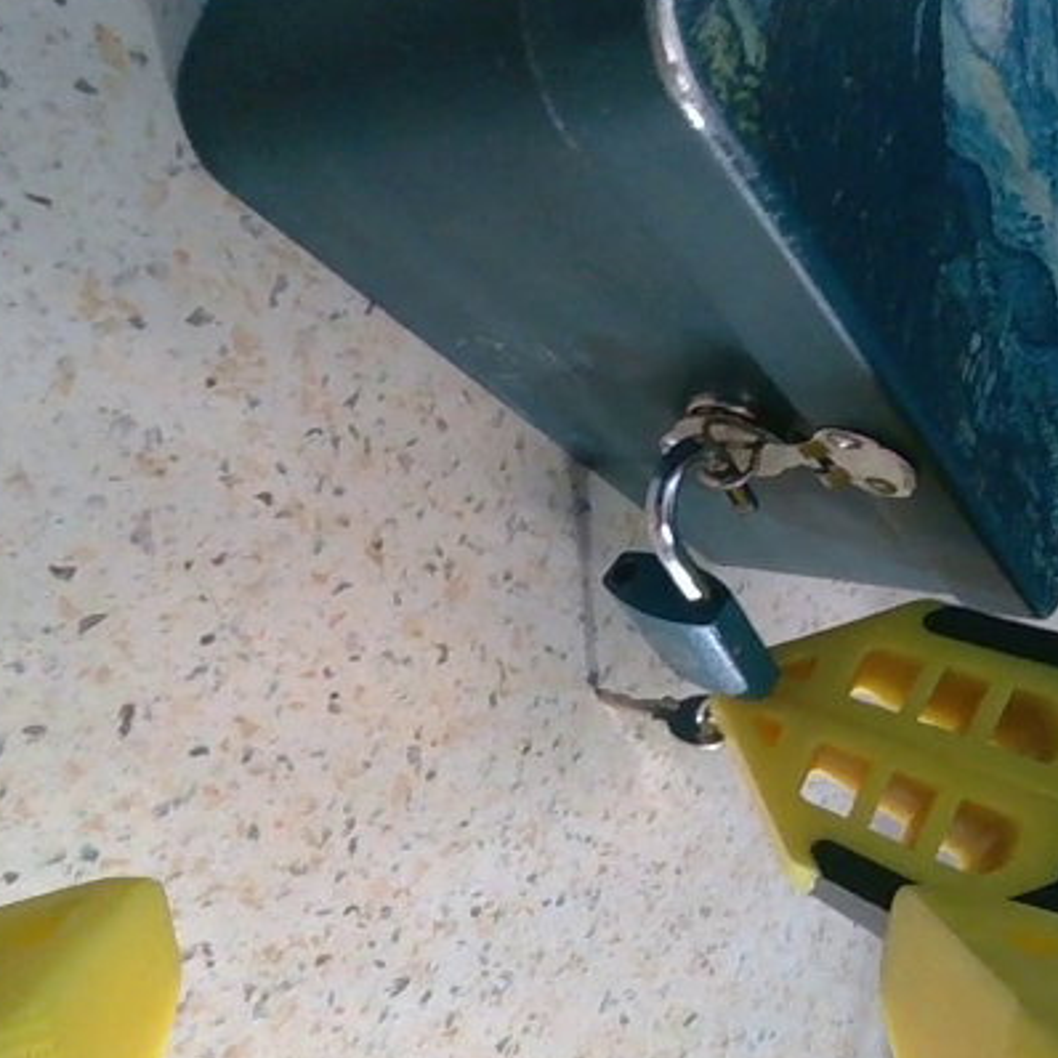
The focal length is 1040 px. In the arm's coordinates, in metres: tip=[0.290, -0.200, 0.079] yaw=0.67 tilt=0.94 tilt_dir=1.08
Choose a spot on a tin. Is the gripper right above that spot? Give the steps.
Tin: pixel (458, 208)
Spot straight below the gripper: (124, 765)
Gap right in the image: about 0.023 m
Gap up in the image: about 0.070 m
Image right, in the arm's axes = (cos(yaw), sin(yaw)) = (cos(0.67), sin(0.67)) = (0.784, 0.621)
Image up, in the arm's axes = (-sin(yaw), cos(yaw)) = (-0.621, 0.784)
Move = gap right * image right + gap up * image up = 0.023 * (0.784, 0.621) + 0.070 * (-0.621, 0.784) = (-0.025, 0.069) m
New position = tip + move = (0.290, -0.200) + (-0.025, 0.069) = (0.265, -0.131) m
Length of the move = sqrt((-0.025)^2 + 0.069^2) = 0.073 m
Lined up (within 0.02 m)? 0.073 >= 0.02, so no
